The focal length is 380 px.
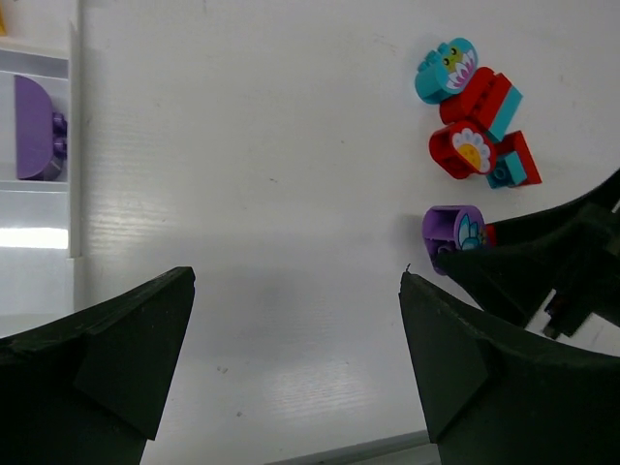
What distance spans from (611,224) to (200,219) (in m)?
0.264

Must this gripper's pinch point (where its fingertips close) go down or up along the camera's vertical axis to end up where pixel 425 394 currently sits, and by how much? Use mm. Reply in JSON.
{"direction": "down", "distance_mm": 32}

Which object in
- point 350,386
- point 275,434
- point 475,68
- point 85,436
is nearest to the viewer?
point 85,436

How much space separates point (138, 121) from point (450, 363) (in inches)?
10.91

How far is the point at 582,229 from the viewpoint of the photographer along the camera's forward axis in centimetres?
19.7

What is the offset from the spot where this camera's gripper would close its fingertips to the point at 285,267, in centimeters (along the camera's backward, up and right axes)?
(-17.7, -1.1, -1.5)

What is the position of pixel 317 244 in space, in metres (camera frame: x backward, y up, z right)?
(-0.338, -0.008, 0.006)

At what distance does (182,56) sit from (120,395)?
0.278m

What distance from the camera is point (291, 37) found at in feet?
1.097

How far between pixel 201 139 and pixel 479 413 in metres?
0.278

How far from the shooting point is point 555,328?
24.2cm

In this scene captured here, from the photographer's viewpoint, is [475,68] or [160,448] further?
[475,68]

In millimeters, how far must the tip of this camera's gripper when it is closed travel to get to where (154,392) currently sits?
62

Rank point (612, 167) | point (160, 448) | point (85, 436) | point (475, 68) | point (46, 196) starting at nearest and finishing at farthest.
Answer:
point (85, 436) < point (46, 196) < point (160, 448) < point (475, 68) < point (612, 167)

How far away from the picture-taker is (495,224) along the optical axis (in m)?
0.311

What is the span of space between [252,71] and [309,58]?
56mm

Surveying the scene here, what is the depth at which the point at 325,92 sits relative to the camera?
345 mm

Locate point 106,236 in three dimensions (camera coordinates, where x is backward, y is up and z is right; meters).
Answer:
(-0.274, -0.001, -0.148)

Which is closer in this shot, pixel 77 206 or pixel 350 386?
pixel 77 206

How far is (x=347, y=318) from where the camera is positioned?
348 millimetres

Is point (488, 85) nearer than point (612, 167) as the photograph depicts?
Yes

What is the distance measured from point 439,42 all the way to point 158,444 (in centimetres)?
45.5

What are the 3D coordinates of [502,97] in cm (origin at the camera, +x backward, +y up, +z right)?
(-38.9, 14.3, 19.8)

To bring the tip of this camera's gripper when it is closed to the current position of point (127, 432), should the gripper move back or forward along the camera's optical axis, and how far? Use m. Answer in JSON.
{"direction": "back", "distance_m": 0.052}

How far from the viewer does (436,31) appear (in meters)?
0.398

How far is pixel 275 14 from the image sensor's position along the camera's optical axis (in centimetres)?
32.9

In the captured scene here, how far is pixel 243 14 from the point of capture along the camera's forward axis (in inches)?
12.52
